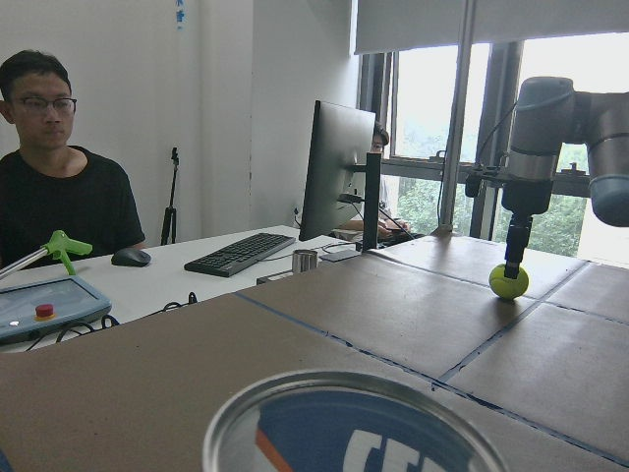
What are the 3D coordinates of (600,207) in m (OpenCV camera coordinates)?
(0.390, -0.042, 0.622)

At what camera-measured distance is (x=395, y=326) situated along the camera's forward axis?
0.70m

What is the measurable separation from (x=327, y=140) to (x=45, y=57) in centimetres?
83.9

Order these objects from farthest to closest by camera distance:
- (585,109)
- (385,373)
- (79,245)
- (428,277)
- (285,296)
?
(79,245), (428,277), (285,296), (585,109), (385,373)

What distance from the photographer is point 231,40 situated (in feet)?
7.76

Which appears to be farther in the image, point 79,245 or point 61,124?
point 61,124

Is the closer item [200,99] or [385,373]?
[385,373]

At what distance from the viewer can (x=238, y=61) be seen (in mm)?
2358

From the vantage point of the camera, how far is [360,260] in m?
1.06

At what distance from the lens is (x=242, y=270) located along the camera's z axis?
125.3cm

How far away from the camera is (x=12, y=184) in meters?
1.27

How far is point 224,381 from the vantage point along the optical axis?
20.89 inches

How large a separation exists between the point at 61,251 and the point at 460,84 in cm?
113.0

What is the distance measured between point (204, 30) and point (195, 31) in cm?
5.3

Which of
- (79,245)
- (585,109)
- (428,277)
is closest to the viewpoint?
(585,109)

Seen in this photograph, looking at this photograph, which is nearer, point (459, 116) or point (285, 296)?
point (285, 296)

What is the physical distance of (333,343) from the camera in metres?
0.64

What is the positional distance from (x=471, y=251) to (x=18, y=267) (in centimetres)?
106.4

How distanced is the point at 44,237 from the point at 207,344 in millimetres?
950

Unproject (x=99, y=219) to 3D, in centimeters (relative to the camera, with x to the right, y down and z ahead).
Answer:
(-66.7, -5.9, 141.6)

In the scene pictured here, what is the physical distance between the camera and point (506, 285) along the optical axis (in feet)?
2.68

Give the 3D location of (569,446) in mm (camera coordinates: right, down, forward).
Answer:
(247, 202, 442)

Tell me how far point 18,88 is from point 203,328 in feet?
3.21
